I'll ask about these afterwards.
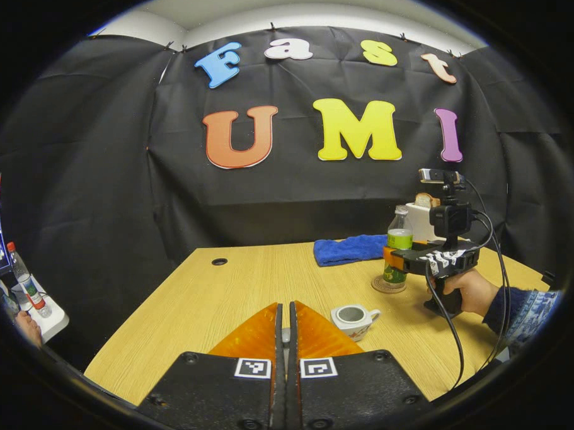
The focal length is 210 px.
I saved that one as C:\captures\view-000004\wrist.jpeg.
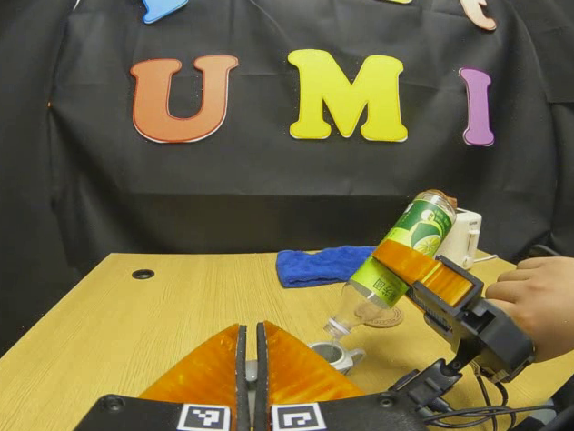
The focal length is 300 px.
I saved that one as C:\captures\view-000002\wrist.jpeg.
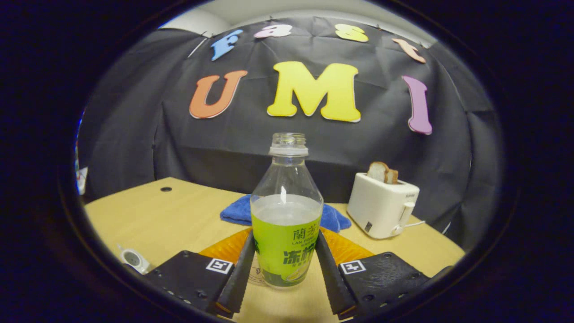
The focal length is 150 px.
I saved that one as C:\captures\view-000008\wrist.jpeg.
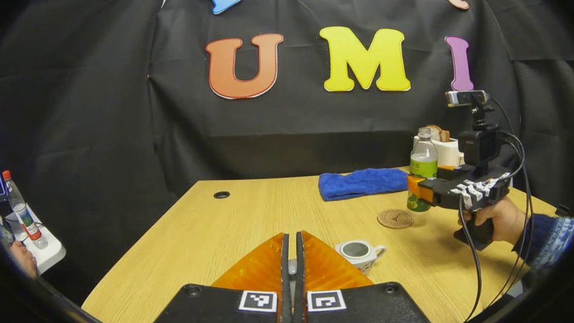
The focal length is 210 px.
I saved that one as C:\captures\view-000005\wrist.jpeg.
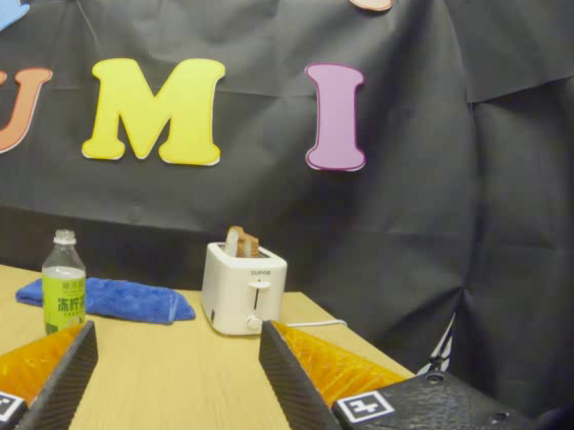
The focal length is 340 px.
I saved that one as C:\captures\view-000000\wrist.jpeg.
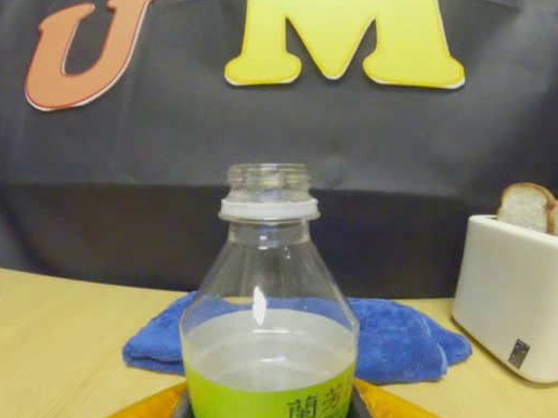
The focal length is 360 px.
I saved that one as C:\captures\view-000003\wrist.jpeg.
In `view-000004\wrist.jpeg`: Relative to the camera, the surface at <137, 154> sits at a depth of 638 mm.
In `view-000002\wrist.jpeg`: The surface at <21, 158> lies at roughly 521 mm from the camera.
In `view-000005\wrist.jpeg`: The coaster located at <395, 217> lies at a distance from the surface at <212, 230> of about 426 mm.
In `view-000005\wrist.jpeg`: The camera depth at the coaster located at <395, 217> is 431 mm.
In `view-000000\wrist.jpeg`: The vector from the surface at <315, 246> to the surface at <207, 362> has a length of 457 mm.
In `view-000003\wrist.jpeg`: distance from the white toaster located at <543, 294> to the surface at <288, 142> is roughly 396 mm
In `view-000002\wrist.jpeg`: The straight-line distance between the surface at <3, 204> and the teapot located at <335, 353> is 818 mm.
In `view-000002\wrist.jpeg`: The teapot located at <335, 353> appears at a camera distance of 287 mm.
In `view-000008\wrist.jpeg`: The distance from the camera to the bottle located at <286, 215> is 95 mm.
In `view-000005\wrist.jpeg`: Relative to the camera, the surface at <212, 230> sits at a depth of 441 mm.
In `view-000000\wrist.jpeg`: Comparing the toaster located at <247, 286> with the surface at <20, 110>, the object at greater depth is the surface at <20, 110>.
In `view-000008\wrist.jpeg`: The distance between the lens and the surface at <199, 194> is 482 mm.
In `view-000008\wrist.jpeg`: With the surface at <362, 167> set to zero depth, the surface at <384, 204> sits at -209 mm.
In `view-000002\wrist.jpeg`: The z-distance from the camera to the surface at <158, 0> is 635 mm.
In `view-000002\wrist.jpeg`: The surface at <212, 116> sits 714 mm from the camera.
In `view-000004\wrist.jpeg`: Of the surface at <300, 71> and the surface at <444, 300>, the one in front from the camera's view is the surface at <444, 300>.
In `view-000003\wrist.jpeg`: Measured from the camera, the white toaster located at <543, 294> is 251 mm away.
